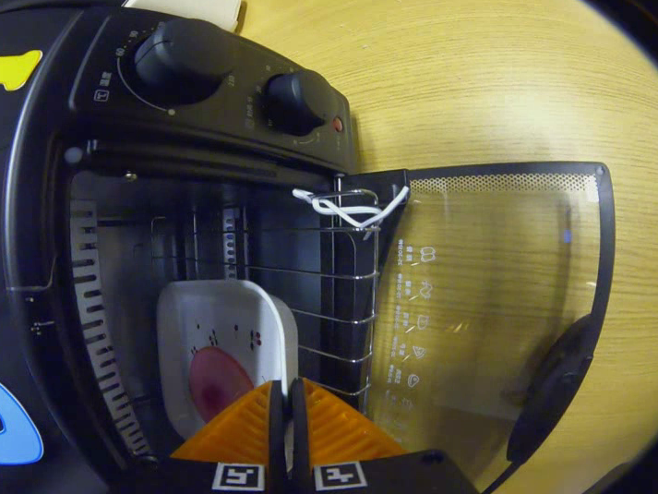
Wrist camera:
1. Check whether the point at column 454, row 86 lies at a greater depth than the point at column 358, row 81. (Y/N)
N
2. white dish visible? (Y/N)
Y
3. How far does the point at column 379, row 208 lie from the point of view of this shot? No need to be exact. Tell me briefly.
It's about 16 centimetres away.
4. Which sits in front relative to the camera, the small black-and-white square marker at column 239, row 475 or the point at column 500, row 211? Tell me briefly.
It looks like the small black-and-white square marker at column 239, row 475 is nearer.
